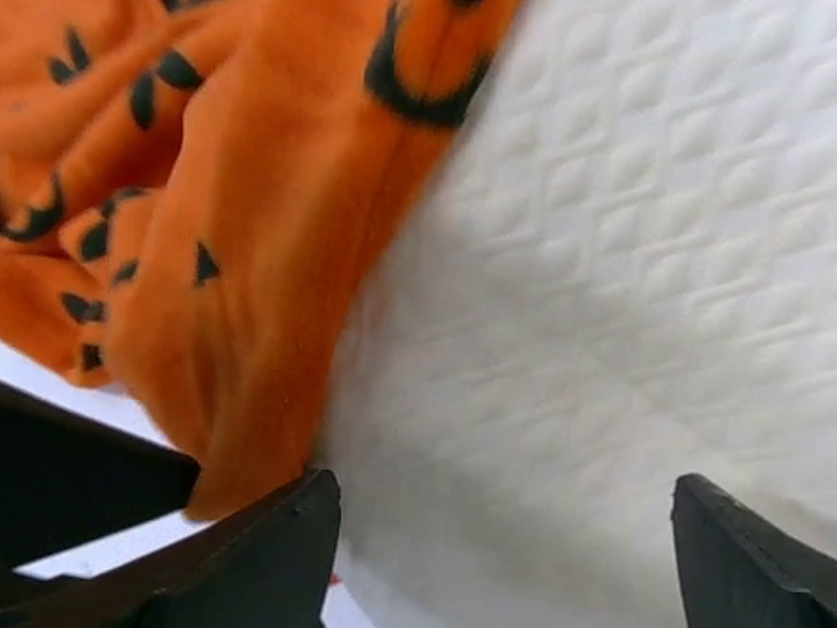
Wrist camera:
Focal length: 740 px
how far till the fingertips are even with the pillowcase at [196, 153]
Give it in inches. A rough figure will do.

about 3 inches

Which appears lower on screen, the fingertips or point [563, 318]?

the fingertips

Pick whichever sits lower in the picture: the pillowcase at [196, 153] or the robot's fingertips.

the robot's fingertips

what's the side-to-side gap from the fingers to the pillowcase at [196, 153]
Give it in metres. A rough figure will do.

0.07 metres left

